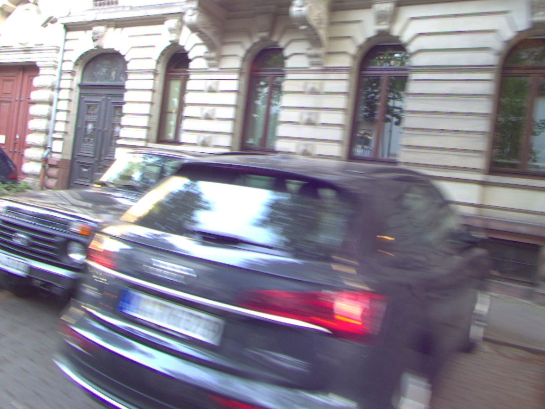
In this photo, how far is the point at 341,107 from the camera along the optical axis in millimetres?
8465

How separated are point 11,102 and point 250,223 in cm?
1526

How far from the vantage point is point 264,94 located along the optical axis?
34.0 ft

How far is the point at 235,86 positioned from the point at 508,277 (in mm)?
6355

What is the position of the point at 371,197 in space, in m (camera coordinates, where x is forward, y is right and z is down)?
(2.17, 0.48, -0.03)

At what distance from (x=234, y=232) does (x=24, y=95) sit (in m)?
14.4

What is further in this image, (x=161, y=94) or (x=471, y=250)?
(x=161, y=94)

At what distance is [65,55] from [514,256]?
1210 cm

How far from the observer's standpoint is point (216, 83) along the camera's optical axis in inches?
396

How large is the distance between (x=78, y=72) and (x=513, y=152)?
40.1ft

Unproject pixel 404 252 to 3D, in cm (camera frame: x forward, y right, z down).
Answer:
(242, 71, 25)

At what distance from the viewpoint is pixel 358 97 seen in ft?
28.6

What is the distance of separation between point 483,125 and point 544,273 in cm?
237

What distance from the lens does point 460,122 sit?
7.33 metres

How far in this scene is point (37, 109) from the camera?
43.5 ft

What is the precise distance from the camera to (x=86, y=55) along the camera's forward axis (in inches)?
499

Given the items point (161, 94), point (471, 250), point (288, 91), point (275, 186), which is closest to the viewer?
point (275, 186)

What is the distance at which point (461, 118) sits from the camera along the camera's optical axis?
7384 mm

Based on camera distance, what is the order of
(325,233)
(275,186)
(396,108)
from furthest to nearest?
(396,108) > (275,186) > (325,233)

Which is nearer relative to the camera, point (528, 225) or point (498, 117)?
point (528, 225)

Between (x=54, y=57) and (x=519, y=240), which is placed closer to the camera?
(x=519, y=240)

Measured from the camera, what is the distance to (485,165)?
722 cm

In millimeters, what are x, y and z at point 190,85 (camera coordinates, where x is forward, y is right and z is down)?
(10449, -1854, -2596)
